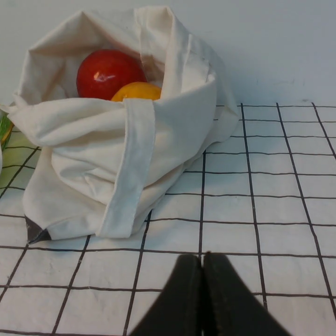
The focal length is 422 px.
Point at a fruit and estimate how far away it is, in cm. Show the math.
Location: (136, 91)
Opposite edges: (117, 91), (161, 90)
Apparent size = √((161 - 117)² + (91 - 90)²) = 44 px
Real size ≈ 4.9 cm
Distance from the camera = focal length × real size / apparent size = 422 × 4.9 / 44 = 47.0 cm
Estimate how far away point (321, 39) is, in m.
0.558
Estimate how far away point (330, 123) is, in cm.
56.4
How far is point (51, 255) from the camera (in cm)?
35.3
